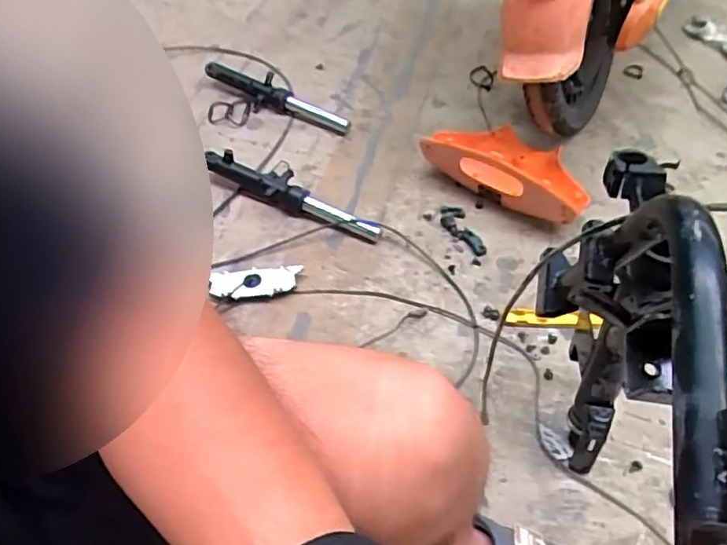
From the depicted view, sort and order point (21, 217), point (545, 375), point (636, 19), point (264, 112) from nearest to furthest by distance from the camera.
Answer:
point (21, 217)
point (545, 375)
point (636, 19)
point (264, 112)

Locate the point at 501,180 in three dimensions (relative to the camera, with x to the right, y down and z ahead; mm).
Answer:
(211, -141, 896)

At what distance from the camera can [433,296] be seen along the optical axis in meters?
0.866

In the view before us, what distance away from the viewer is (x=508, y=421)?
0.753 metres

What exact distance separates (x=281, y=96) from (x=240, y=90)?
0.095 meters

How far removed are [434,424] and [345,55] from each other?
968 millimetres

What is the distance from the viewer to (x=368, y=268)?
89.5 centimetres

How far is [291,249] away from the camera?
35.89 inches

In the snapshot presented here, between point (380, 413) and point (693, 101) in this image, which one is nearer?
point (380, 413)

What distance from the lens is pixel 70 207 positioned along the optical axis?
270mm

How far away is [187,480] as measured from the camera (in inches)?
8.76

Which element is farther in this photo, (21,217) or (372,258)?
(372,258)

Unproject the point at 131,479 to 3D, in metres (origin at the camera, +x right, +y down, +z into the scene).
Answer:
(-0.097, 0.087, 0.247)

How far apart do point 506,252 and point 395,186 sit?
209mm

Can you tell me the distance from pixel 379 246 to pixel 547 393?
32.9 centimetres

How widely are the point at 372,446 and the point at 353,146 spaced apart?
2.598ft

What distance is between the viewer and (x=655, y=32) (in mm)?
1299

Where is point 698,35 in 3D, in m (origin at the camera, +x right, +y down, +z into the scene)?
(0.726, -0.513, 1.267)

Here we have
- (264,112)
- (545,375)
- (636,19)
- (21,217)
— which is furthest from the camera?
(264,112)

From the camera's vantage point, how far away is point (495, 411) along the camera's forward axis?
30.06 inches

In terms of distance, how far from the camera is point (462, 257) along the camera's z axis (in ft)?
2.950

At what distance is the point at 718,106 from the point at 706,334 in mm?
1137

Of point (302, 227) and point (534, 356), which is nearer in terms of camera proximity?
point (534, 356)
